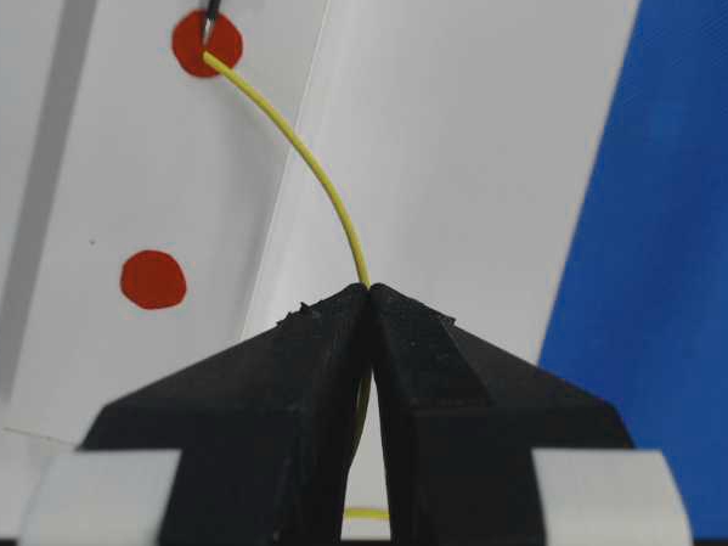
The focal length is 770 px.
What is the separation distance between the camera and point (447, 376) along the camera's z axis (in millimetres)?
93

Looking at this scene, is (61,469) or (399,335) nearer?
(61,469)

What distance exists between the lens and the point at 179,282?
0.202 metres

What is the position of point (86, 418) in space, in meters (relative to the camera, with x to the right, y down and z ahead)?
(-0.074, 0.039, 0.205)

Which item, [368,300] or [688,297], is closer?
[368,300]

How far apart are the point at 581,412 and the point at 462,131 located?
16.3 cm

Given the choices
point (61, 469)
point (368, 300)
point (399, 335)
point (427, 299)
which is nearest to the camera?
point (61, 469)

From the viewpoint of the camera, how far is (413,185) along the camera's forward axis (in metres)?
0.228

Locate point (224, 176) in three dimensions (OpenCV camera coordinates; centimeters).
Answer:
(-3.6, -2.5, 19.9)

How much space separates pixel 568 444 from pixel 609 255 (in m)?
0.180

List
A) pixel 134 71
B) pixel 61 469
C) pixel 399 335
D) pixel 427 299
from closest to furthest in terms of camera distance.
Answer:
pixel 61 469 < pixel 399 335 < pixel 134 71 < pixel 427 299

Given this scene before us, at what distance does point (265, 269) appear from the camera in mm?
226

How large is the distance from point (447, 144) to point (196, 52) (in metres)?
0.078

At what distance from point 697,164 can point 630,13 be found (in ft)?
0.166

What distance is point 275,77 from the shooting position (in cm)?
19.6

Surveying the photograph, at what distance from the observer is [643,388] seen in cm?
24.6

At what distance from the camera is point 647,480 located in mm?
66

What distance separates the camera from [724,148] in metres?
0.239

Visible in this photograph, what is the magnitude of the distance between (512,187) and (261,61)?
8.4cm

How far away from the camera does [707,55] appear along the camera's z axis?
23.5 cm

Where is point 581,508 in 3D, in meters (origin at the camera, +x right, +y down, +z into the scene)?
(0.018, 0.019, 0.064)

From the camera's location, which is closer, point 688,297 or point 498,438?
point 498,438

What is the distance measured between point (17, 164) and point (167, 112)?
50 millimetres
